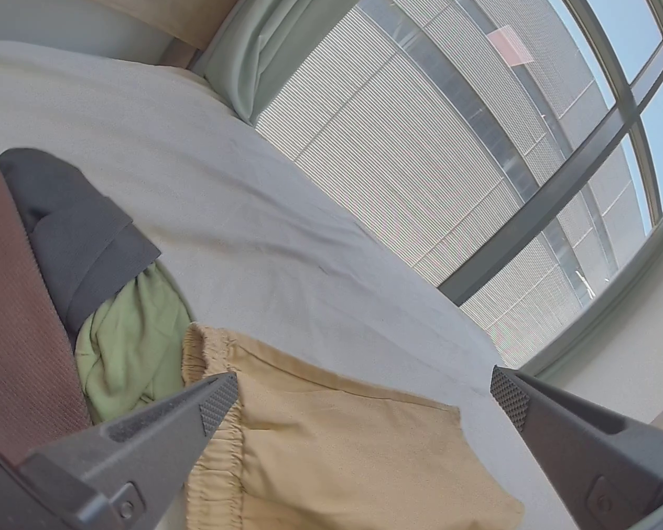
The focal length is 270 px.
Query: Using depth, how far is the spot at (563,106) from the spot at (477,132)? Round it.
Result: approximately 58 cm
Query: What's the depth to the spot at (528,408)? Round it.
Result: approximately 7 cm
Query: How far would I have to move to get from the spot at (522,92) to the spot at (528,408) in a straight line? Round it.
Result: approximately 148 cm
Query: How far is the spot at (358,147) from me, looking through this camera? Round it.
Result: approximately 105 cm
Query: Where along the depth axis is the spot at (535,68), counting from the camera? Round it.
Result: approximately 87 cm
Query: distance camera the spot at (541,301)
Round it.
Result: approximately 143 cm
